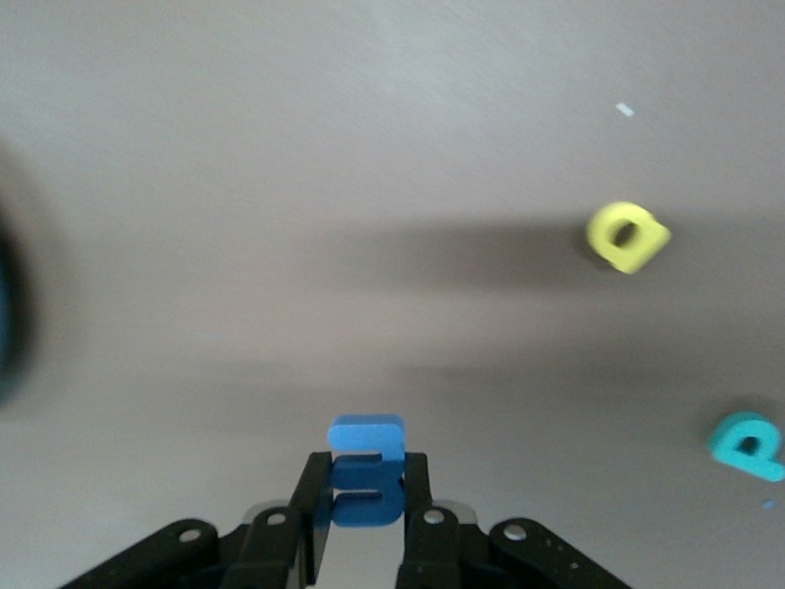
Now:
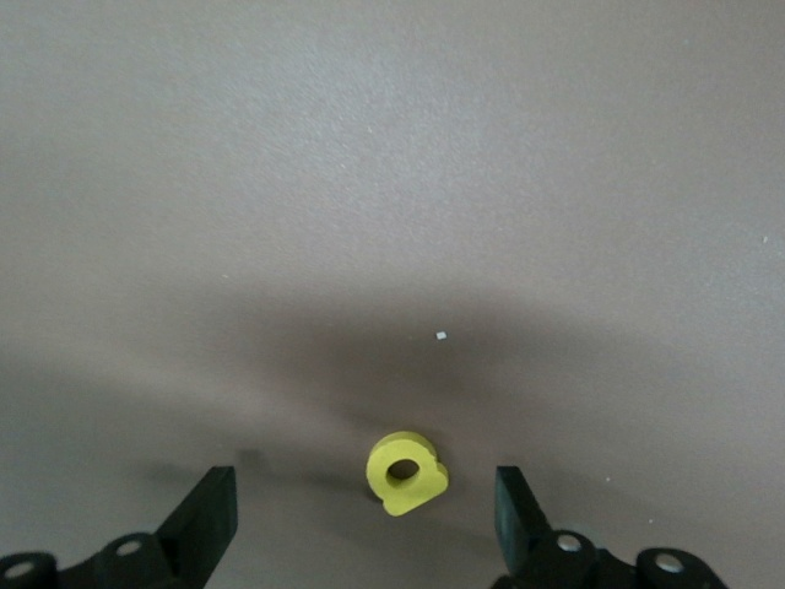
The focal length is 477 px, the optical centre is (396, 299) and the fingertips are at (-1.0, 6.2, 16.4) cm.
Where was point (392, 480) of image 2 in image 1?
[616, 242]
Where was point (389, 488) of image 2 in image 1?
[616, 250]
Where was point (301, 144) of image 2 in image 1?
out of view
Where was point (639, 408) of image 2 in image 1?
out of view
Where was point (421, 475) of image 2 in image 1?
[643, 232]
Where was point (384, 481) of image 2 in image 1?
[608, 244]
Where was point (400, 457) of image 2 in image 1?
[617, 220]
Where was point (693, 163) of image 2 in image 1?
out of view
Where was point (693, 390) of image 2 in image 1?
out of view
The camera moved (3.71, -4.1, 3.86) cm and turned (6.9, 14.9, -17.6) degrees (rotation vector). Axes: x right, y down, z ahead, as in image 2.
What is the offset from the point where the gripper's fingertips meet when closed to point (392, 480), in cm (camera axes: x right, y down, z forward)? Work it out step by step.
Same point in image 1: (616, 242)
Lens distortion: small
Without the rotation = (616, 242) rotated by (-6.9, -14.9, 17.6) degrees = (478, 347)
Parallax in y = 347 - 480 = -133 px
Pixels from centre = 347 - 299 = 48 px
Depth = (focal length × move down - pixels from centre × move ahead) / parallax = (477 × (-4.1) - 48 × 3.86) / (-133) = (-1955.7 - 185.28) / (-133) = -2140.98 / (-133) = 16.1 cm
Right of the camera = (x - centre x) × depth / focal length = (392 - 396) × 16.1 / 477 = -0.1 cm
Down from the camera = (y - centre y) × depth / focal length = (480 - 299) × 16.1 / 477 = 6.1 cm
Offset = (right, down, depth) - fingertips = (-0.1, 6.1, 16.1) - (-1.0, 6.2, 16.4) = (0.9, -0.1, -0.3) cm
Would closing now pinch that exact spot? yes
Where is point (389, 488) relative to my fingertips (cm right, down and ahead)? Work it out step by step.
Same point in image 1: (616, 250)
Lens distortion: small
Without the rotation = (616, 250) rotated by (-6.9, -14.9, 17.6) degrees = (476, 354)
Parallax in y = 354 - 488 = -134 px
Pixels from centre = 354 - 299 = 55 px
Depth = (focal length × move down - pixels from centre × move ahead) / parallax = (477 × (-4.1) - 55 × 3.86) / (-134) = (-1955.7 - 212.3) / (-134) = -2168 / (-134) = 16.2 cm
Right of the camera = (x - centre x) × depth / focal length = (389 - 396) × 16.2 / 477 = -0.2 cm
Down from the camera = (y - centre y) × depth / focal length = (488 - 299) × 16.2 / 477 = 6.4 cm
Offset = (right, down, depth) - fingertips = (-0.2, 6.4, 16.2) - (-1.0, 6.2, 16.4) = (0.8, 0.2, -0.2) cm
Would closing now pinch that exact spot? yes
